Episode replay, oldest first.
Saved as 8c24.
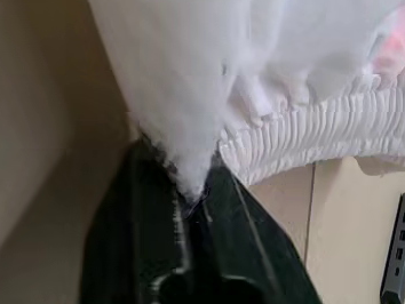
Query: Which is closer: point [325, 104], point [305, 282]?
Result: point [305, 282]
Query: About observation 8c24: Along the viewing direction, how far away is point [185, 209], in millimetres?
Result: 67 millimetres
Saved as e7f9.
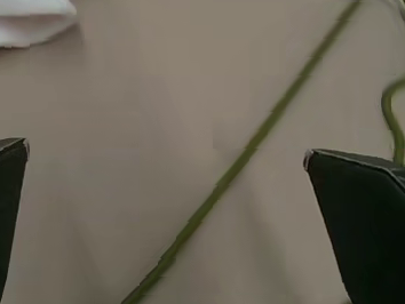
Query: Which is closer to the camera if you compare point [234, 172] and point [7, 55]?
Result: point [7, 55]
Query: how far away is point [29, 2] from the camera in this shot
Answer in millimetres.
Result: 163 millimetres
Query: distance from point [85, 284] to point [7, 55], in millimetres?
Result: 91 millimetres
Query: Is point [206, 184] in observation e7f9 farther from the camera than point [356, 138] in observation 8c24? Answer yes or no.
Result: yes
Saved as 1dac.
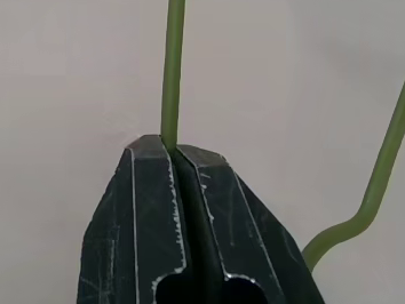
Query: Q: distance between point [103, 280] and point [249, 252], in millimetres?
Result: 21 millimetres
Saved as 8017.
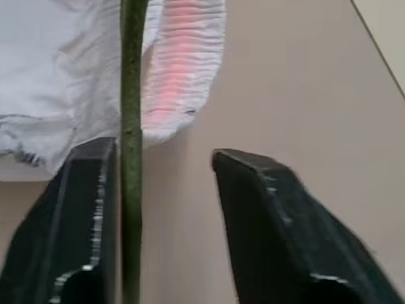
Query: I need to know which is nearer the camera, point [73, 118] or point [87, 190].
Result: point [87, 190]
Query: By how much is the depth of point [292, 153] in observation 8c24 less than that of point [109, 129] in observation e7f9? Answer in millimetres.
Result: 48 millimetres
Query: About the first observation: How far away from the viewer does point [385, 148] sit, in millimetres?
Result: 153 millimetres
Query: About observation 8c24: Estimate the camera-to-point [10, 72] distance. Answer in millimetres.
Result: 66 millimetres
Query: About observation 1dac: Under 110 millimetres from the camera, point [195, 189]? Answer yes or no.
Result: yes
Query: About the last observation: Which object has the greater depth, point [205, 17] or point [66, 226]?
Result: point [205, 17]
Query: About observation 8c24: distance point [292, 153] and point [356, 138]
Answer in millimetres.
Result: 29 millimetres
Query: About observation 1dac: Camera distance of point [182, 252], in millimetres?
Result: 63 millimetres
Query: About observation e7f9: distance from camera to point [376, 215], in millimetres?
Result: 82 millimetres
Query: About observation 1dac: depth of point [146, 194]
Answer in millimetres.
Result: 70 millimetres
